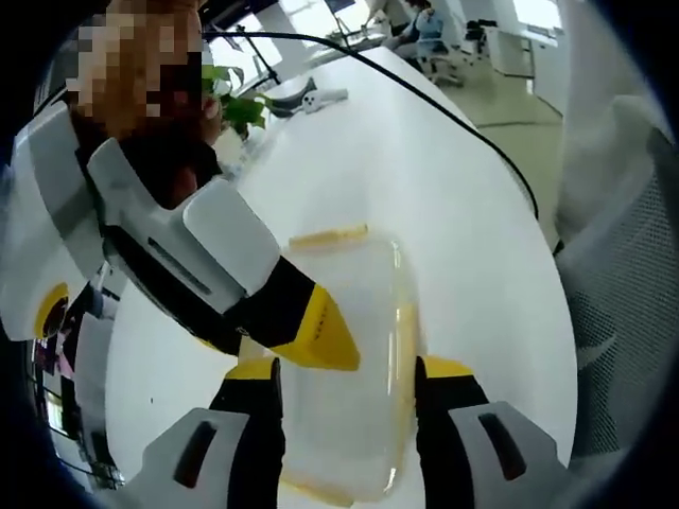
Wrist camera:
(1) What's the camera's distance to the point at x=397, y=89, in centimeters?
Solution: Depth: 44 cm.
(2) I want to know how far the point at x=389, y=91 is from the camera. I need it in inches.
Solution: Its depth is about 17 in.
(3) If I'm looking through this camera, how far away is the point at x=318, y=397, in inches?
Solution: About 7 in from the camera.
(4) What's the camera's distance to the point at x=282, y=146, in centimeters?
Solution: I'd say 47 cm.
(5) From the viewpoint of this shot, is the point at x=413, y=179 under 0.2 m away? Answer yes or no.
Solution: no
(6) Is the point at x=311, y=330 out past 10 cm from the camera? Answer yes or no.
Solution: no
